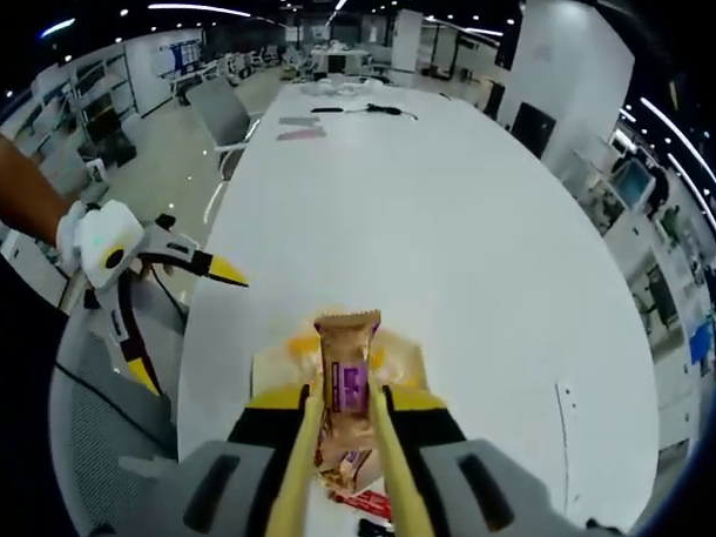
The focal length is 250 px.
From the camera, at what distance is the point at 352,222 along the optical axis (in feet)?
1.444

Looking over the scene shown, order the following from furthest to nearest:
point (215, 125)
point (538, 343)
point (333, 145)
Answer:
1. point (215, 125)
2. point (333, 145)
3. point (538, 343)

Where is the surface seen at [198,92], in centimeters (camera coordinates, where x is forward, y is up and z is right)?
(80.9, 90.6, -78.7)

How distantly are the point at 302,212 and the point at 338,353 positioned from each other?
0.367m

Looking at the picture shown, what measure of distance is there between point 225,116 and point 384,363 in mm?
1406

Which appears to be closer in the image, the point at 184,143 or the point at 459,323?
the point at 459,323

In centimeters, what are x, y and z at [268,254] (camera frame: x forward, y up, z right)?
(38.3, 2.4, -14.6)

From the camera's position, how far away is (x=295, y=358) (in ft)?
0.918

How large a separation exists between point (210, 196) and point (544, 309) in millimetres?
2157

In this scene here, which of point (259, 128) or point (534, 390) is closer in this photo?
point (534, 390)

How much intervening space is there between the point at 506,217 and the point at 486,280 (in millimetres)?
227

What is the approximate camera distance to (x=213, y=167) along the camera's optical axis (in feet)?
6.446

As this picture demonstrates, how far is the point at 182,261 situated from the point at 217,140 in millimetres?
1089

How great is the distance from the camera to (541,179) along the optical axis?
0.702 metres

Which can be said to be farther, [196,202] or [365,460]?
[196,202]

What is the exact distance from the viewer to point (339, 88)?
98.5cm

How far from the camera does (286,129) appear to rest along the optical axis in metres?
0.678

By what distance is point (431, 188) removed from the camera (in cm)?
53.2

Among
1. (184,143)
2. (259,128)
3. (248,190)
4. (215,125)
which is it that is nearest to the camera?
(248,190)

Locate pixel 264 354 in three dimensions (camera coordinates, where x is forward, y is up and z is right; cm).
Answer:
(26.3, -10.1, -10.9)

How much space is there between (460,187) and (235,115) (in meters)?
1.295

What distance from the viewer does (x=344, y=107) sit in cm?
84.7

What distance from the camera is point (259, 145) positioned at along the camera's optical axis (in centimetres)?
61.3
